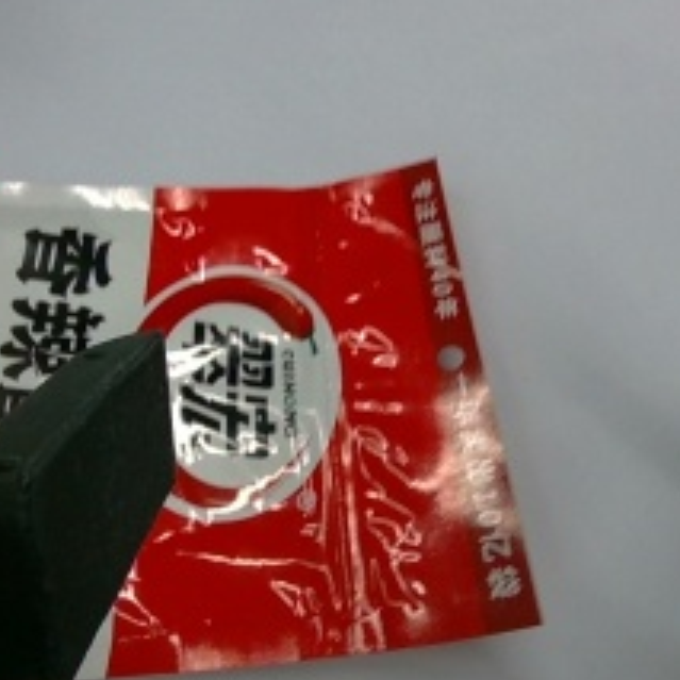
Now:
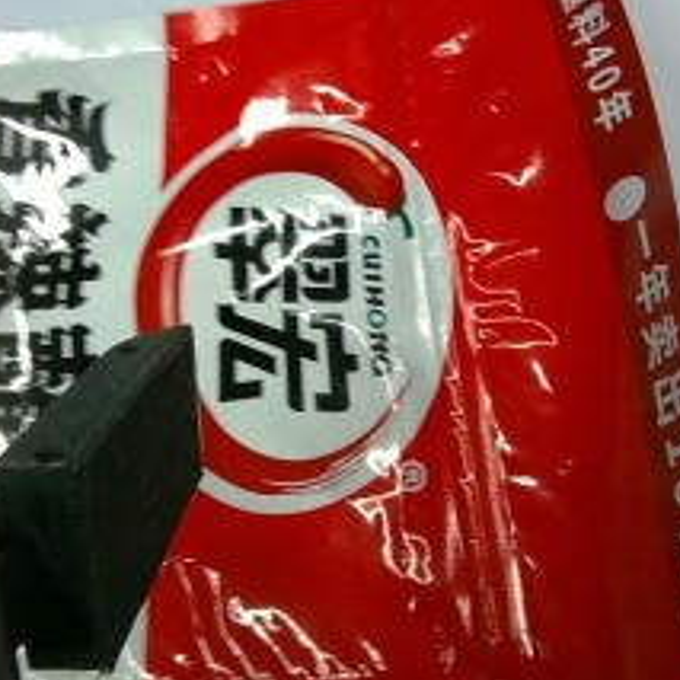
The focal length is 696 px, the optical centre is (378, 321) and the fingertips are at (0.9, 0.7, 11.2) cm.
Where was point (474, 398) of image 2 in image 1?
[351, 458]
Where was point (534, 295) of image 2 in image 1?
[393, 401]
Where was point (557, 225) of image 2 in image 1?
[408, 361]
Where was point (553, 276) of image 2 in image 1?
[405, 392]
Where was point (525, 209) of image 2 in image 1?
[389, 348]
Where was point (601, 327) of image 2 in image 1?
[434, 426]
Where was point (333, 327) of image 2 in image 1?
[261, 405]
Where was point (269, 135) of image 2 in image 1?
[222, 277]
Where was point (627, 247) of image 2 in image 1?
[451, 386]
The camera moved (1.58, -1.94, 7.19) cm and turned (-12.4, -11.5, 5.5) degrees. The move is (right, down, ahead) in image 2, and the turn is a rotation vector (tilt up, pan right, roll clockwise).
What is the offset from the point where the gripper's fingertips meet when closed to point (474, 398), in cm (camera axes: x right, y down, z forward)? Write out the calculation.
Match in image 1: (351, 458)
Lens distortion: small
With the camera's turn undone = (351, 458) rotated by (12.4, 11.5, -5.5) degrees = (497, 301)
Shift in y = 301 - 398 = -97 px
Pixels from centre = 301 - 321 = -20 px
Depth = (focal length · move down - pixels from centre · move ahead) / shift = (696 · (-1.94) - (-20) · 7.19) / (-97) = (-1350.24 - (-143.8)) / (-97) = -1206.44 / (-97) = 12.4 cm
Right of the camera = (x - centre x) · depth / focal length = (474 - 378) · 12.4 / 696 = 1.7 cm
Down from the camera = (y - centre y) · depth / focal length = (398 - 321) · 12.4 / 696 = 1.4 cm
From the fingertips = (right, down, depth) - fingertips = (1.7, 1.4, 12.4) - (0.9, 0.7, 11.2) = (0.8, 0.7, 1.2) cm
Between the fingers? maybe
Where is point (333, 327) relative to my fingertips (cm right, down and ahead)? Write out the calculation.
Match in image 1: (261, 405)
Lens distortion: small
With the camera's turn undone = (261, 405) rotated by (12.4, 11.5, -5.5) degrees = (403, 257)
Shift in x = 403 - 333 = 70 px
Pixels from centre = 403 - 378 = 25 px
Depth = (focal length · move right - pixels from centre · move ahead) / shift = (696 · 1.58 - 25 · 7.19) / 70 = (1099.68 - 179.75) / 70 = 919.93 / 70 = 13.1 cm
Right of the camera = (x - centre x) · depth / focal length = (333 - 378) · 13.1 / 696 = -0.8 cm
Down from the camera = (y - centre y) · depth / focal length = (327 - 321) · 13.1 / 696 = 0.1 cm
From the fingertips = (right, down, depth) - fingertips = (-0.8, 0.1, 13.1) - (0.9, 0.7, 11.2) = (-1.7, -0.6, 1.9) cm
Between the fingers? no
